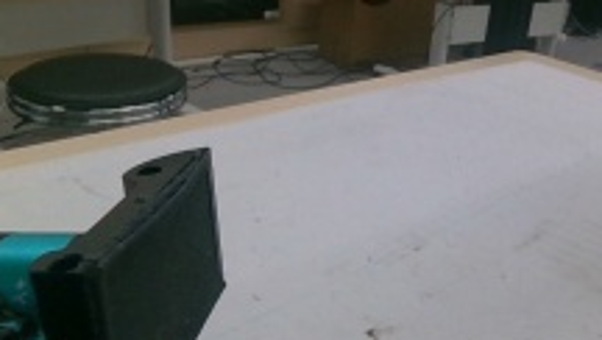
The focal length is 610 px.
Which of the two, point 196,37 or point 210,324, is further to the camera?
point 196,37

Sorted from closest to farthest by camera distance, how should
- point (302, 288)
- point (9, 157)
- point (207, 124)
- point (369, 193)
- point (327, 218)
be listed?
1. point (302, 288)
2. point (327, 218)
3. point (369, 193)
4. point (9, 157)
5. point (207, 124)

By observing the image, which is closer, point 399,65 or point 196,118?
point 196,118

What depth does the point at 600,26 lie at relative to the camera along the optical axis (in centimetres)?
346.6

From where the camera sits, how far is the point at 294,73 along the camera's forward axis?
262.8cm

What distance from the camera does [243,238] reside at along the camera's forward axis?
1.100 ft

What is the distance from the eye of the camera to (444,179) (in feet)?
1.33

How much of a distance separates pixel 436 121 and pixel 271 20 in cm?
246.8

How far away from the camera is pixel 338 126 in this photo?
48.6cm

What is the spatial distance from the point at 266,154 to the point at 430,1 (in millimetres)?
2476

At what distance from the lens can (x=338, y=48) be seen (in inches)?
108.46

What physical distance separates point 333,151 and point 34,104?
2.801 feet

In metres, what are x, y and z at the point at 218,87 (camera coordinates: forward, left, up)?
(2.404, 0.306, 0.316)

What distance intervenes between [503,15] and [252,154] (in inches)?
47.83

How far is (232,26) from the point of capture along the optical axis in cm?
277.3

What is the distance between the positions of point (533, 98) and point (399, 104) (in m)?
0.15

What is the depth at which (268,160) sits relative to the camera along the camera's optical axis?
0.42 meters

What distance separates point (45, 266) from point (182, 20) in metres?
2.69

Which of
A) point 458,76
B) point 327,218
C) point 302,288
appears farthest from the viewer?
point 458,76

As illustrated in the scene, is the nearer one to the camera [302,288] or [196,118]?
[302,288]

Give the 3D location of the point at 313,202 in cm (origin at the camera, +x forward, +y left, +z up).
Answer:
(37.3, -0.9, -2.0)

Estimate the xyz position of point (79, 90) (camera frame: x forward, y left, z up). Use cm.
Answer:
(115.9, 39.2, 14.3)

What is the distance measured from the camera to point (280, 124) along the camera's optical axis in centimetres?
48.4
